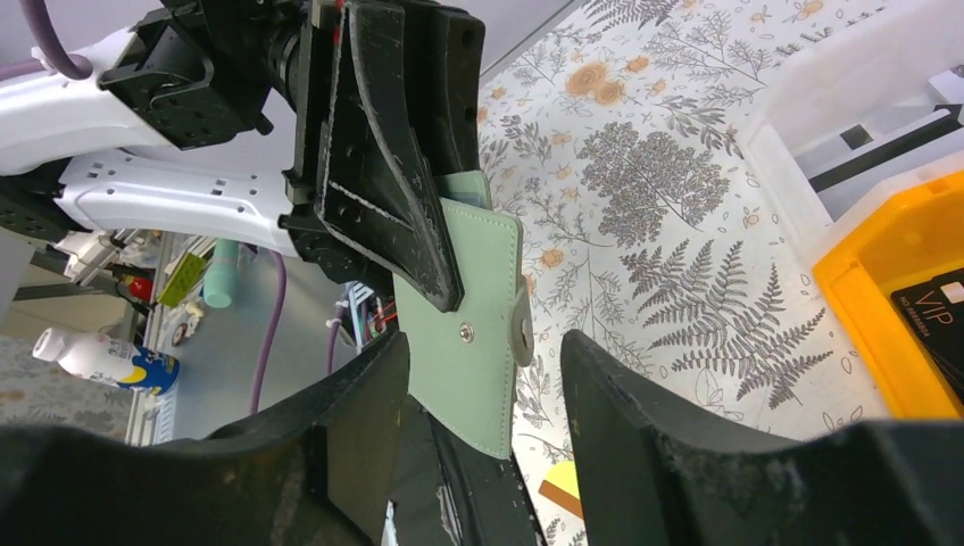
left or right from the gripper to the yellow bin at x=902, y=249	right
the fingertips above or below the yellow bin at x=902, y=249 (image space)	below
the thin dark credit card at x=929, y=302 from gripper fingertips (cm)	27.6
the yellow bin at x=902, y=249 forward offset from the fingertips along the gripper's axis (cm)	9.9
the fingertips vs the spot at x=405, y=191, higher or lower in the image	lower
